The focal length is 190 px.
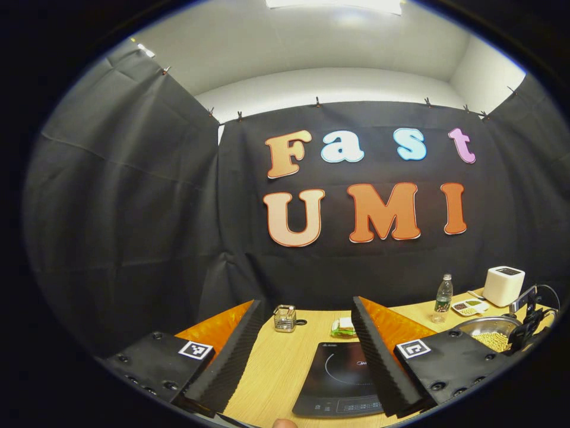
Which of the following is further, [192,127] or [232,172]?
[232,172]

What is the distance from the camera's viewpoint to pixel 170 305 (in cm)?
60.9

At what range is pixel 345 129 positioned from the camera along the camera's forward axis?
973 millimetres

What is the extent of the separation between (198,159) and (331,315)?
3.638 ft

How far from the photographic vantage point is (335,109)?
3.335 feet

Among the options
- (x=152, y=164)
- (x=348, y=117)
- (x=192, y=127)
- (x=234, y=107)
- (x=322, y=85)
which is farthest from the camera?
(x=234, y=107)

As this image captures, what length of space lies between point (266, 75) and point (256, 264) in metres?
2.444

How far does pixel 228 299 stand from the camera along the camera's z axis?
3.064ft

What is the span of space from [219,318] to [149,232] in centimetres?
68.9

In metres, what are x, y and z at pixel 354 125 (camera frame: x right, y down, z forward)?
(0.400, -0.605, 0.961)

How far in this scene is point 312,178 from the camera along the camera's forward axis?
0.984 m

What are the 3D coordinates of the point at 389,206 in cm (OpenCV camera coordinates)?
(51.7, -4.4, 84.5)

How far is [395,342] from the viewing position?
65 mm

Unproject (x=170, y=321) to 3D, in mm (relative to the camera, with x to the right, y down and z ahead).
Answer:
(-505, 504, 571)

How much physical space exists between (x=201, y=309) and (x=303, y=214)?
2.541 feet

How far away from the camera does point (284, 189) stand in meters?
1.021

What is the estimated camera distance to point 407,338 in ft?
0.213

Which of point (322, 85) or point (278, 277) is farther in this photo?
point (322, 85)

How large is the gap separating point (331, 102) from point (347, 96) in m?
0.178

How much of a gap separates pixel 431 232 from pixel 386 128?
0.724m

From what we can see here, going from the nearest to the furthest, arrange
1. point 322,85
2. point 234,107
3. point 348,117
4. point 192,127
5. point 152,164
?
point 152,164
point 192,127
point 348,117
point 322,85
point 234,107

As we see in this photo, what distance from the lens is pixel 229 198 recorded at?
108.2cm

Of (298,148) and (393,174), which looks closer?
(393,174)
